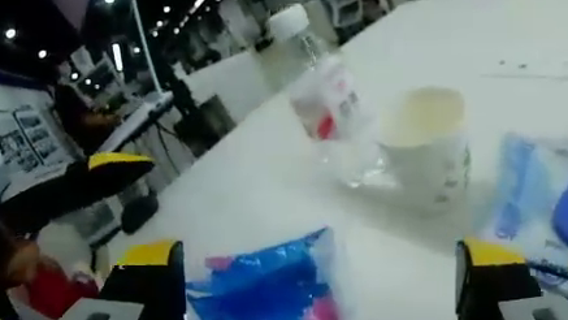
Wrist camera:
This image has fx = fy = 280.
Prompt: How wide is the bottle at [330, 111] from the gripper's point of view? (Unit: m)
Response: 0.054 meters.

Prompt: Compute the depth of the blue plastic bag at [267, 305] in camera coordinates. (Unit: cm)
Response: 16.3 centimeters.

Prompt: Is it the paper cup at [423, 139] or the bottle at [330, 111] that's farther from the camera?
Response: The bottle.

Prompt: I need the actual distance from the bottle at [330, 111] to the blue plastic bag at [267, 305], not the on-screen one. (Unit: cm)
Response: 15.6 centimeters.

